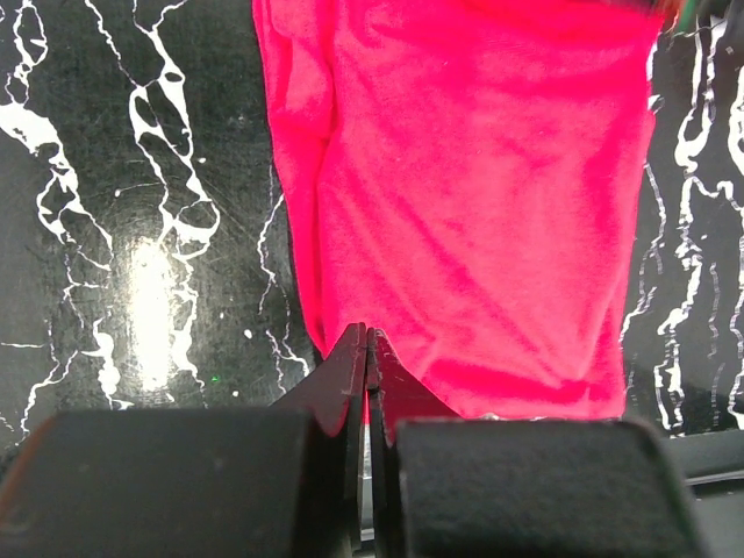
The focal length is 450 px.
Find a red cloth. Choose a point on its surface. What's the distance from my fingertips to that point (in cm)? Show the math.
Where the fingertips would meet: at (367, 342), depth ≈ 14.9 cm
Red cloth: at (460, 140), depth ≈ 21.2 cm
Forward = object depth - fingertip depth = 21.2 - 14.9 = 6.3 cm
Right of the fingertips ≈ 4.3 cm
Down from the fingertips ≈ -8.7 cm
Distance = √(forward² + right² + down²) = √(6.3² + 4.3² + (-8.7)²) = 11.6 cm
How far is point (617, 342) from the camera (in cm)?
25.3
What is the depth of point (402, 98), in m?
0.203
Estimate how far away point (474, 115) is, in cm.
21.2
